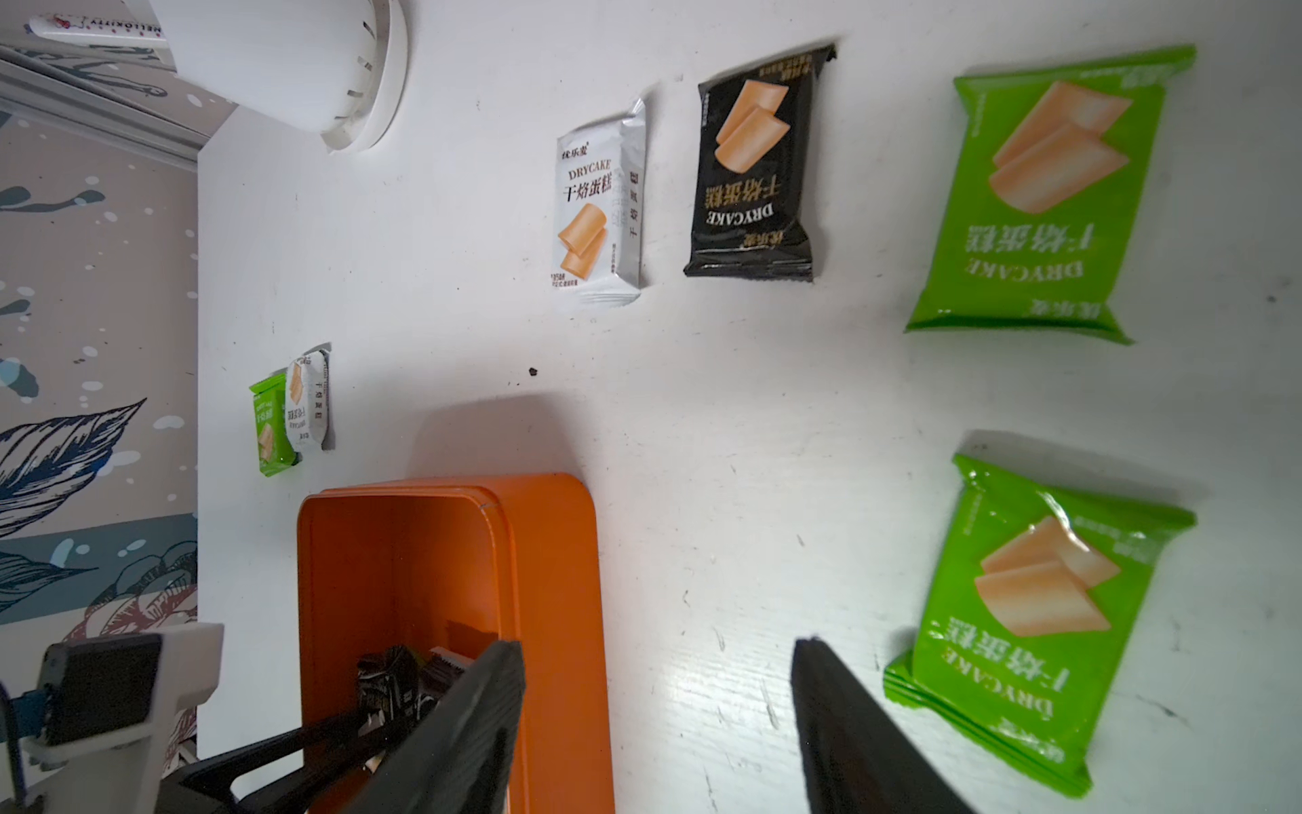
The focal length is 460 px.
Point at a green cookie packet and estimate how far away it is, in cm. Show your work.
Location: (278, 456)
Edge pixels: (266, 378), (280, 471)
Apparent size = sqrt((280 - 266)^2 + (471 - 378)^2) = 94 px
Physical size ≈ 8.3 cm
Distance from the camera = focal length * physical size / apparent size = 460 * 8.3 / 94 = 40.6 cm
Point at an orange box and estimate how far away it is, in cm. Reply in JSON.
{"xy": [458, 564], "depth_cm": 28.2}
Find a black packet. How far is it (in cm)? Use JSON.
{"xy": [748, 233], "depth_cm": 17.4}
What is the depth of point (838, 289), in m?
0.170
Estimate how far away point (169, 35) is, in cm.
24.2
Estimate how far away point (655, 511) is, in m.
0.211
